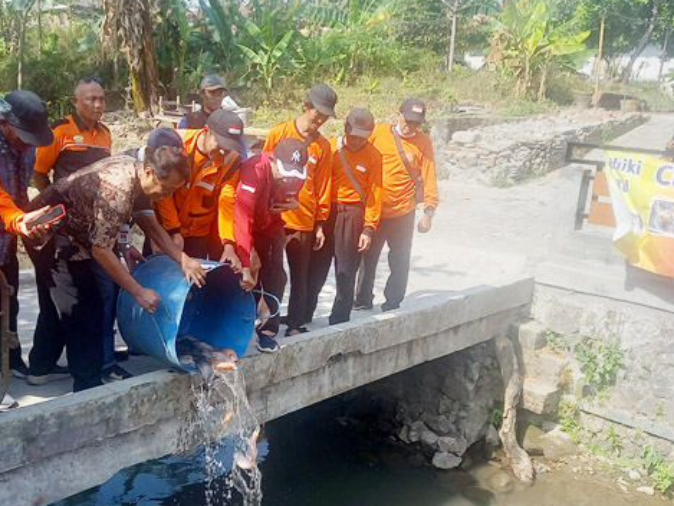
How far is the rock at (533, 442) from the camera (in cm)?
753.1
